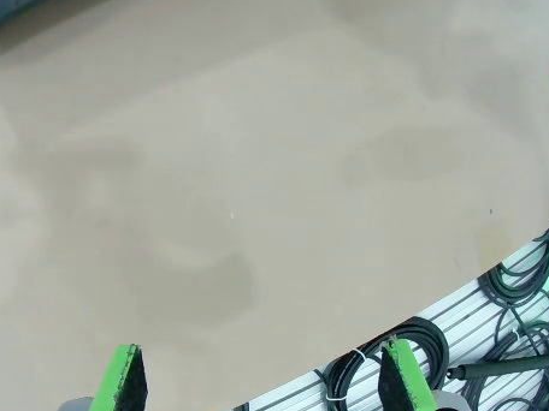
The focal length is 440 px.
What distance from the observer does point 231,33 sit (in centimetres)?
27.2

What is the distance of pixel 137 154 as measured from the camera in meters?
0.268

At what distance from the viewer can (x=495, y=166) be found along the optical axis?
34.6cm

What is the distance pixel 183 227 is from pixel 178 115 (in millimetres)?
73

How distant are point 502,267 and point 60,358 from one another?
0.545 metres

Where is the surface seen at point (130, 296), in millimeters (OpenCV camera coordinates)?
(-97, 61, 279)

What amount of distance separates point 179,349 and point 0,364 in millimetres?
138

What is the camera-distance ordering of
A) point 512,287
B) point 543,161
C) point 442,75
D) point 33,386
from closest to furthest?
point 33,386 → point 442,75 → point 543,161 → point 512,287

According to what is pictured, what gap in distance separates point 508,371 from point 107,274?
0.573 m

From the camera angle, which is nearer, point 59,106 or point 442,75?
point 59,106

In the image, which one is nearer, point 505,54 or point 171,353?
point 171,353

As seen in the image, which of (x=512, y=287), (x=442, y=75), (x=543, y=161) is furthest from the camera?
(x=512, y=287)

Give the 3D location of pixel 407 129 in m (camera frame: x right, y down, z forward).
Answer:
(0.101, -0.058, 0.316)

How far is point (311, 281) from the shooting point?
31.3cm

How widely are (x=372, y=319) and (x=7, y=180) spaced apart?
11.32 inches

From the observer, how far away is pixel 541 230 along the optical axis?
14.77 inches

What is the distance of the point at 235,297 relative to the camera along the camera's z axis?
0.300 m

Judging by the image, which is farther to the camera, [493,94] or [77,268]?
[493,94]

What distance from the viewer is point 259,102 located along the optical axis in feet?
0.931

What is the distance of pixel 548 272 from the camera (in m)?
0.566

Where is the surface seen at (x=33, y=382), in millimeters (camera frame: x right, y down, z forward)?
(-178, 130, 267)

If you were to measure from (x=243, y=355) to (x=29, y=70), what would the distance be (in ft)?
0.821

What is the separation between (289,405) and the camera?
1.604ft
